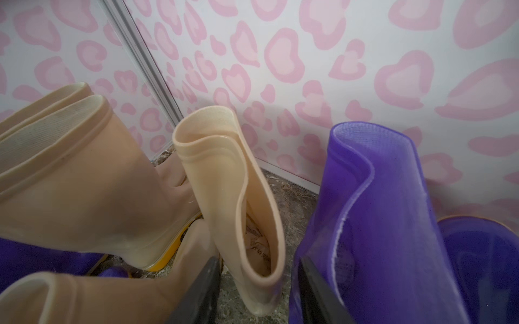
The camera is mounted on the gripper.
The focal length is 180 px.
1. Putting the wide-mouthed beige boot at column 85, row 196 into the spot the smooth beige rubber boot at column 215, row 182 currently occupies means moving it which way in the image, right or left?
right
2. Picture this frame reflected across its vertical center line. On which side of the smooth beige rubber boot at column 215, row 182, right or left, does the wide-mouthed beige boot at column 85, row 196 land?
right
